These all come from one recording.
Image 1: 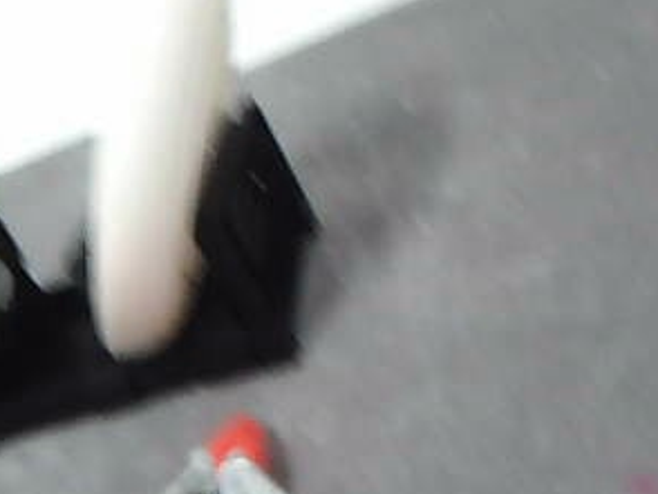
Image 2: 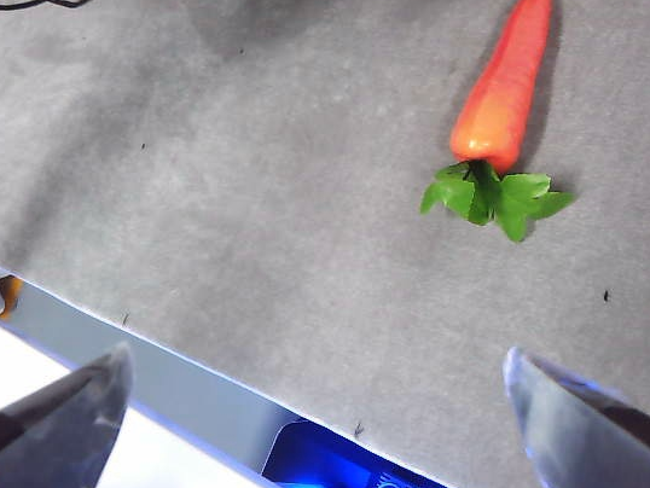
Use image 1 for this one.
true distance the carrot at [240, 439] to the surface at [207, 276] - 8.8cm
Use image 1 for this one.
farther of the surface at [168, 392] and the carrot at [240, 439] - the surface at [168, 392]
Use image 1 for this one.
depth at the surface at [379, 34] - 76.8cm
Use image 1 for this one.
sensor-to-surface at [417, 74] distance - 67.2cm
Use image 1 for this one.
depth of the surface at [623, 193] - 45.9cm
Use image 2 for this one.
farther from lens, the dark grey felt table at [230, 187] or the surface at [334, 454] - the surface at [334, 454]
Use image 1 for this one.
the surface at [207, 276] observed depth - 45.5cm
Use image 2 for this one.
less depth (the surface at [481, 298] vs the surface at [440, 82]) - the surface at [481, 298]
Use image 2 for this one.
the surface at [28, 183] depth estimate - 55.7cm
